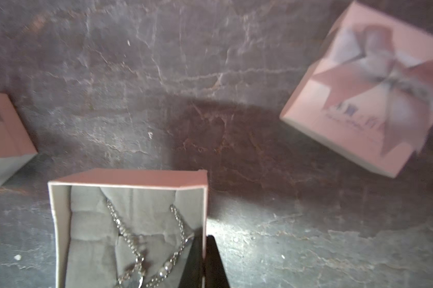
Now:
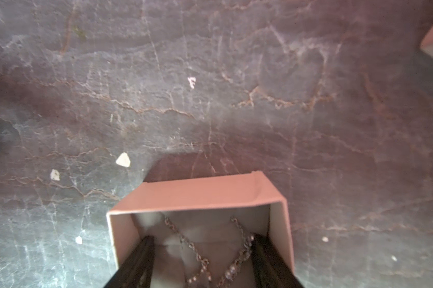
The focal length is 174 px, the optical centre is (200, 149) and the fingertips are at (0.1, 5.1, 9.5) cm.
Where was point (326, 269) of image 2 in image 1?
[238, 262]
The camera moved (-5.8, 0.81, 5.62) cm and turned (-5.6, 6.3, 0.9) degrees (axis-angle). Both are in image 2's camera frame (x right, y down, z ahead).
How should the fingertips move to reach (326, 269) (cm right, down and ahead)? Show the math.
In image 1: (238, 262)
Lens distortion: small
Corrected for the turn = (238, 262) rotated by (5.6, -6.3, -0.9) degrees = (218, 237)
Parallax in x = 218 - 326 = -108 px
Pixels from centre = 218 - 200 = 18 px
Depth = (focal length * move right - pixels from centre * move ahead) / parallax = (174 * (-5.8) - 18 * 5.62) / (-108) = (-1009.2 - 101.16) / (-108) = -1110.36 / (-108) = 10.3 cm
Right of the camera ≈ 7.5 cm
Down from the camera ≈ 6.7 cm
From the fingertips = (right, down, depth) - fingertips = (7.5, 6.7, 10.3) - (0.1, 5.1, 9.5) = (7.4, 1.6, 0.8) cm
Between the fingers? no
